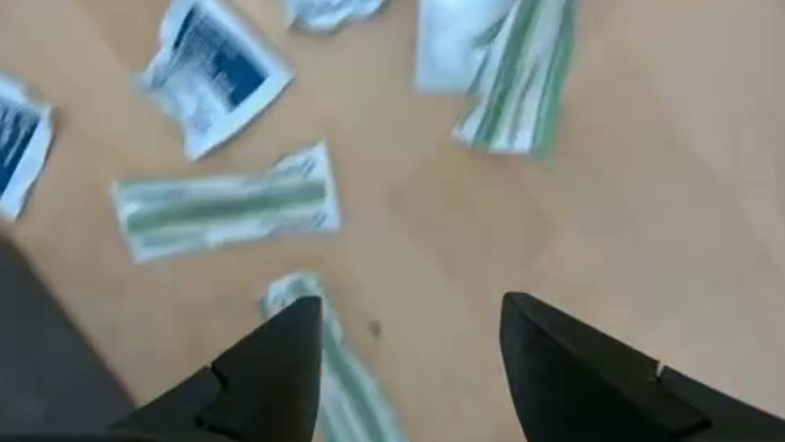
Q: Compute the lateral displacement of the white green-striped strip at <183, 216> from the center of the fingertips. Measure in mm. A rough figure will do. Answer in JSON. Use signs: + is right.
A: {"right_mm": -77}
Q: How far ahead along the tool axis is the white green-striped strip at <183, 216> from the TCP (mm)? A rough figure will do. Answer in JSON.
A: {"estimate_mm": 110}
